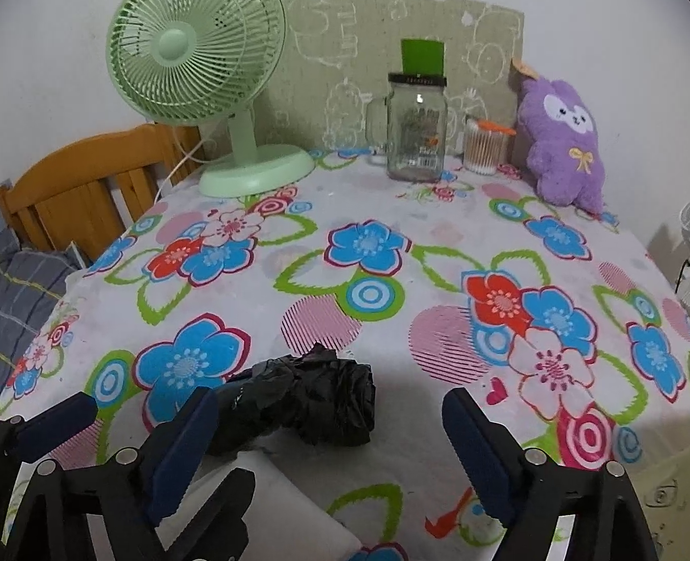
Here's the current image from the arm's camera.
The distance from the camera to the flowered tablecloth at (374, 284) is 0.237 metres.
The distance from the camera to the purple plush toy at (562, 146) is 0.320 metres.
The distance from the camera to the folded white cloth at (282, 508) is 0.103 metres.
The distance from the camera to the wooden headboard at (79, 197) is 0.559 metres.
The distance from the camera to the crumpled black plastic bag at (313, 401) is 0.131 metres.
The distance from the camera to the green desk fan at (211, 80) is 0.255 metres.
